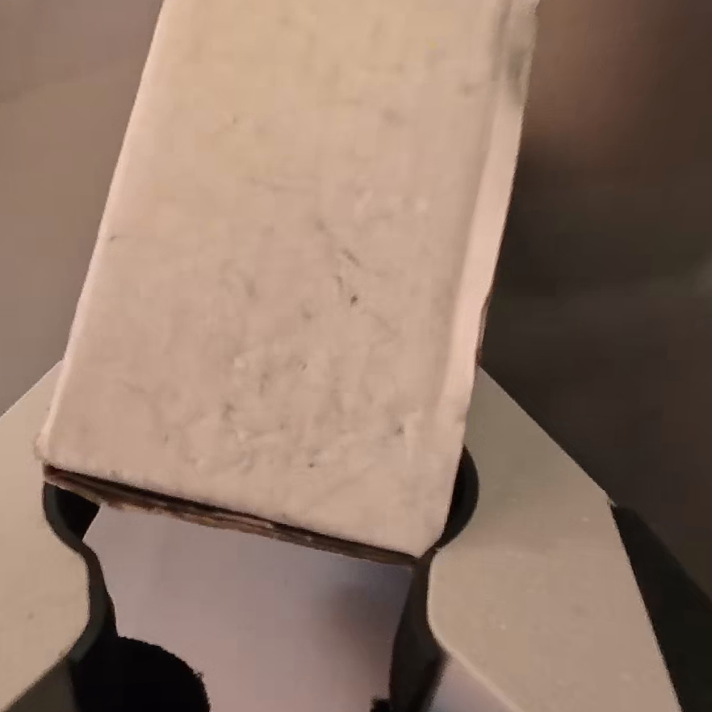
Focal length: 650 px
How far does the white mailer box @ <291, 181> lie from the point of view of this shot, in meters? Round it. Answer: 0.09
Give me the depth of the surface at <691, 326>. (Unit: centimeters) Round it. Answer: 17
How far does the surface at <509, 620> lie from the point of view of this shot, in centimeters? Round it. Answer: 7
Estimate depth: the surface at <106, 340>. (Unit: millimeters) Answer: 79
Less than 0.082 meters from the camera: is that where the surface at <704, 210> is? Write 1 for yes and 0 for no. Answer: 0
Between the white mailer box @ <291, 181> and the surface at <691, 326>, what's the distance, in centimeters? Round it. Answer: 12
